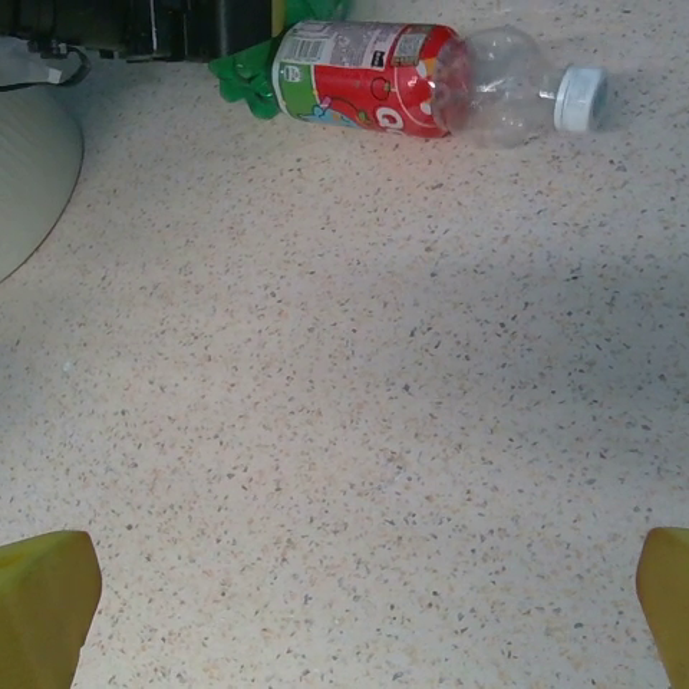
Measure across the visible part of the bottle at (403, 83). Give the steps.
True size ~ 19.4 cm
Edge pixels: (272, 80), (605, 89)
Size in the image = sqrt((605 - 272)**2 + (89 - 80)**2) = 333 px
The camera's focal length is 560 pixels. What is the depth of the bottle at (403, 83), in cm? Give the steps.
Distance = focal length * true size / size in the image = 560 * 19.4 / 333 = 32.6 cm
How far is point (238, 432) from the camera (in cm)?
32.2
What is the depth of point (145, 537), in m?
0.32
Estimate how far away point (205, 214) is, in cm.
40.4
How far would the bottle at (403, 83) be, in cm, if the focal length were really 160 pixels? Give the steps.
Distance = focal length * true size / size in the image = 160 * 19.4 / 333 = 9.3 cm
